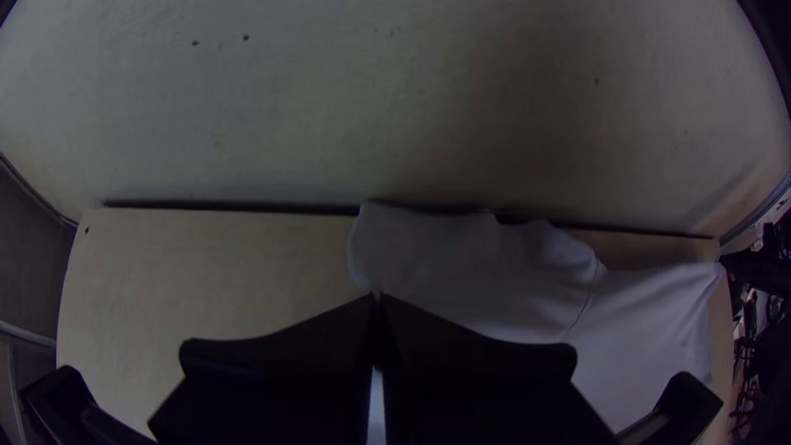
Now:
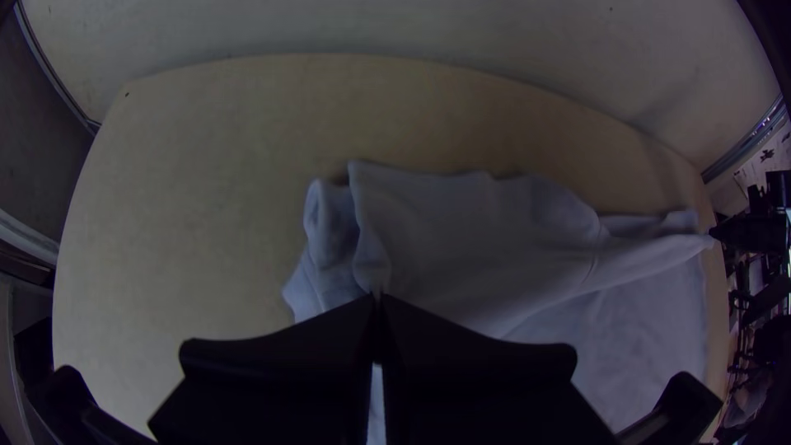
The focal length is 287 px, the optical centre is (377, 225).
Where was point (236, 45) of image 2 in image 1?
[194, 184]
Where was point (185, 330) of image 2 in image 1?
out of view
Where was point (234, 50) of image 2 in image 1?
[194, 188]
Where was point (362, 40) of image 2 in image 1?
[360, 187]
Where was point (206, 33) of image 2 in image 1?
[154, 167]
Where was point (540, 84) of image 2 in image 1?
[580, 215]
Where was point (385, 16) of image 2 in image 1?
[392, 160]
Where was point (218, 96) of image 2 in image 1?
[180, 277]
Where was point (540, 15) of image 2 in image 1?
[606, 148]
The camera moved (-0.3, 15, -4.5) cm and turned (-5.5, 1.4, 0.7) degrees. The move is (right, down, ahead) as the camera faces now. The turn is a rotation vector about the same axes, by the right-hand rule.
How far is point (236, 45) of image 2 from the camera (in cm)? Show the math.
In image 1: (194, 184)
Lens distortion: too large to triangulate
Depth by eye ~ 24.3 cm
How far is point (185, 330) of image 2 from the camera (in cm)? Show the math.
In image 1: out of view, so can't triangulate
Depth by eye ~ 15.2 cm
